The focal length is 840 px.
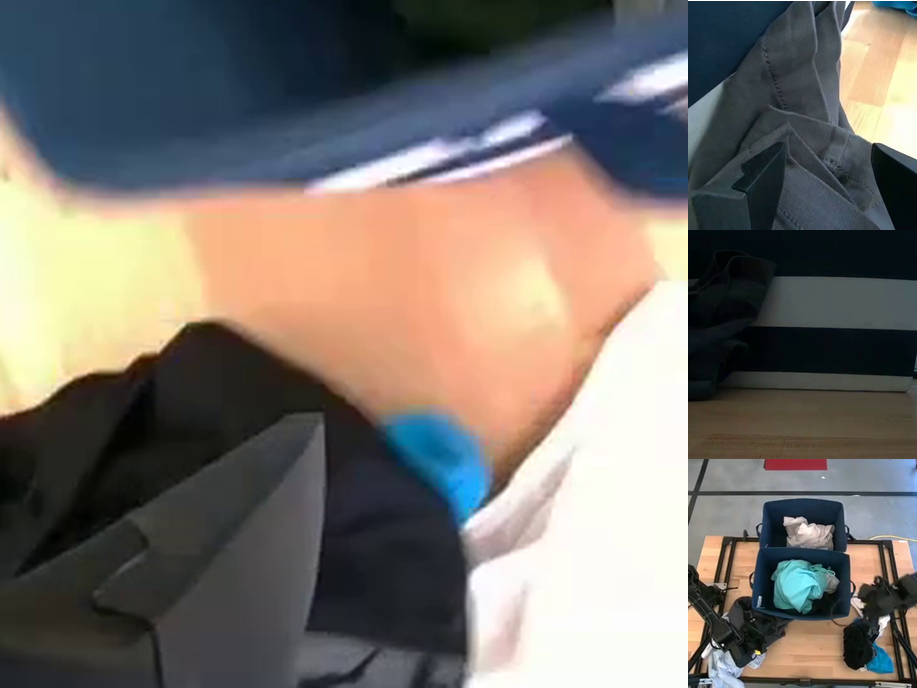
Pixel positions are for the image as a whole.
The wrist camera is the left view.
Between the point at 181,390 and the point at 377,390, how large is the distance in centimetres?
11.2

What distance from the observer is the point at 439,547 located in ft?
0.900

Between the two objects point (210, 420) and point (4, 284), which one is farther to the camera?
point (4, 284)

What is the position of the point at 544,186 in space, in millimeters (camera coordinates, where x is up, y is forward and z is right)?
(69, 357, 89)

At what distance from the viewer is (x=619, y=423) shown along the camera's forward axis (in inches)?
13.83

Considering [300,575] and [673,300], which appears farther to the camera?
[673,300]

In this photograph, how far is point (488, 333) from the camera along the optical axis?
1.188ft

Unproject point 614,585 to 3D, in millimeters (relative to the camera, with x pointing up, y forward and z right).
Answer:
(-106, 358, 119)

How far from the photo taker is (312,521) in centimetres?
9.7

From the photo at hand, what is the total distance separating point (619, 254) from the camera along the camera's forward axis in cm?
35.5

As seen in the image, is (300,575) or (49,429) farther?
(49,429)

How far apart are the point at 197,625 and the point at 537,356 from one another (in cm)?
31.2

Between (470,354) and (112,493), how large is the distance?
16.0 cm

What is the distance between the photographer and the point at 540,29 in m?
0.309

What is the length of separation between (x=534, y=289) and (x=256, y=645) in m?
0.300

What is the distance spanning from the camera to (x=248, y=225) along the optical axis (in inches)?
14.59

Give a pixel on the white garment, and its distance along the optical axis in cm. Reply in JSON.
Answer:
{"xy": [616, 531], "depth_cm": 35.4}

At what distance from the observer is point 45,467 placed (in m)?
0.294
